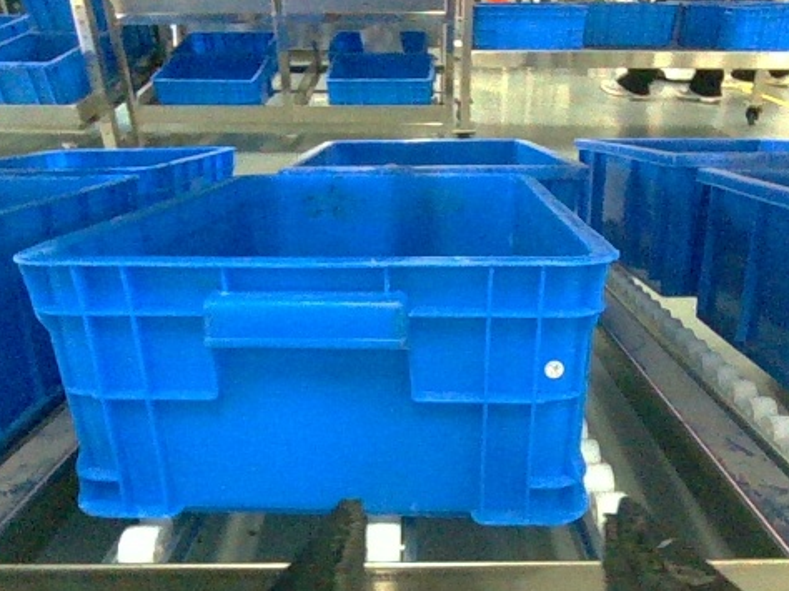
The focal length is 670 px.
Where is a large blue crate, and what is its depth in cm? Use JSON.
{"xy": [392, 315], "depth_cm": 32.9}
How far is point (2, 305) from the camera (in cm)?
49.4
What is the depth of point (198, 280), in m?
0.338
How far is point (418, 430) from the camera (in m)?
0.373
